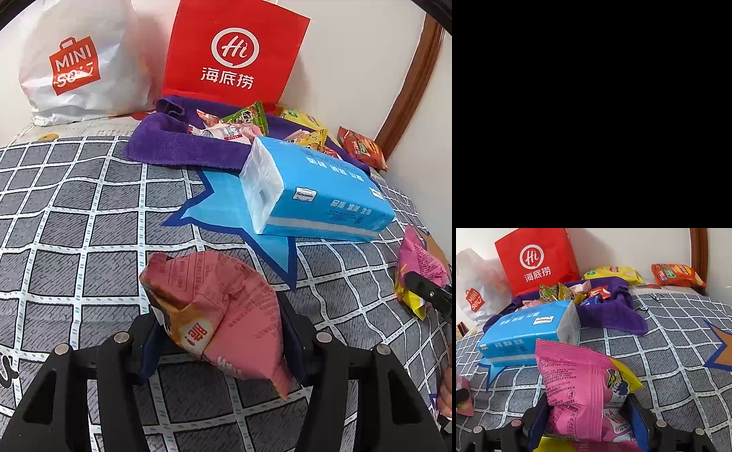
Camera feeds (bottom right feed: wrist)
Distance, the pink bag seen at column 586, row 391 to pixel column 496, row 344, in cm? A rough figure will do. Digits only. 16
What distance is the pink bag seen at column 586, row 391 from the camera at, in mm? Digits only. 83
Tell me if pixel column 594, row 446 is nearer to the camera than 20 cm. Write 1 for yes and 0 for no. 1
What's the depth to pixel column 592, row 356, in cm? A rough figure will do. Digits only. 11
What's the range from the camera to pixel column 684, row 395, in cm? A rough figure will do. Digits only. 11
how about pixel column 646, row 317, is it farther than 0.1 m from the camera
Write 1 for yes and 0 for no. 1
